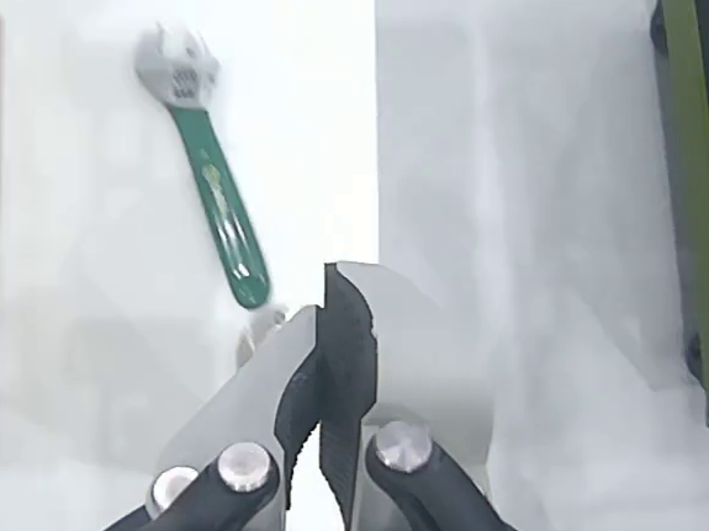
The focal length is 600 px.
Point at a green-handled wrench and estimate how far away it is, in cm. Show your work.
Pixel: (174, 63)
Endpoints: (158, 26), (271, 283)
Size in the image = √((271 − 158)² + (283 − 26)²) = 281 px
Actual size ≈ 14.8 cm
Distance from the camera = focal length × actual size ÷ size in the image = 600 × 14.8 ÷ 281 = 31.6 cm
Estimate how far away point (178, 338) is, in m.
0.320
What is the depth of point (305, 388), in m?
0.115
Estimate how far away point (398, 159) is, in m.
0.902
